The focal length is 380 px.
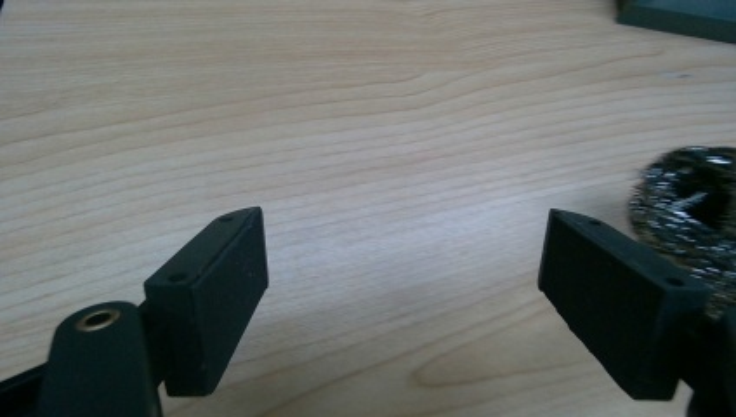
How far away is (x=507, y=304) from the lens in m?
0.134

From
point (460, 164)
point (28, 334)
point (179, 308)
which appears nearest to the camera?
point (179, 308)

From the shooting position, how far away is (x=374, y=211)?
14.7 centimetres

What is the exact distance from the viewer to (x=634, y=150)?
0.593 feet

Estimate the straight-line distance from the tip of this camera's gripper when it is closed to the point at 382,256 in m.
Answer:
0.027

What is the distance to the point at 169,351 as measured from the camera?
0.215ft

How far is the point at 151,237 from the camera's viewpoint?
0.430ft

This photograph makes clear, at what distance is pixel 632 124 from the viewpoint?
0.190 metres

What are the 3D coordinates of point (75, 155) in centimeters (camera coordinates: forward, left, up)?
(14.3, 11.2, 2.1)

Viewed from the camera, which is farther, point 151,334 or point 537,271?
point 537,271

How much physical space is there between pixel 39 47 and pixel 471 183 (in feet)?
0.660

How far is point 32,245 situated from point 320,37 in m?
0.151

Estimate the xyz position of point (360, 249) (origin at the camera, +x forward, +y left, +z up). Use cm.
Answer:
(13.9, 0.3, -1.5)

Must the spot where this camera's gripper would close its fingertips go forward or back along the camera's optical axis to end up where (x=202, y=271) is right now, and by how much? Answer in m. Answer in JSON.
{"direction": "back", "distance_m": 0.046}

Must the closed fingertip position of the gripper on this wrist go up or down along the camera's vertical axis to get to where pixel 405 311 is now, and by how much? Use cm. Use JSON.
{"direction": "down", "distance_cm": 2.8}

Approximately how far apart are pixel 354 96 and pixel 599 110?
0.415ft

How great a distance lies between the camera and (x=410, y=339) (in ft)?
0.409

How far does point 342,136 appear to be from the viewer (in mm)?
163

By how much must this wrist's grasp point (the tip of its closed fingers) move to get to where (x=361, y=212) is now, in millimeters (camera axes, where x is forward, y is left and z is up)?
(33, 12, 6)

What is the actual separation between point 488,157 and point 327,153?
0.071 metres

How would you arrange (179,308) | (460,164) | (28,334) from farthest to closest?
(460,164)
(28,334)
(179,308)

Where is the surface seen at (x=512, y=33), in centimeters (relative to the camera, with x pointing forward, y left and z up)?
(21.7, -8.4, 10.1)

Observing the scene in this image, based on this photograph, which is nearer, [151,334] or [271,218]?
[151,334]

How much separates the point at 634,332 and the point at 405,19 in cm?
19.4

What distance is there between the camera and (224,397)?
0.110 meters

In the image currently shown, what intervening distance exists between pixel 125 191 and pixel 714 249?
199 millimetres

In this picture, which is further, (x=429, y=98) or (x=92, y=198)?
(x=429, y=98)
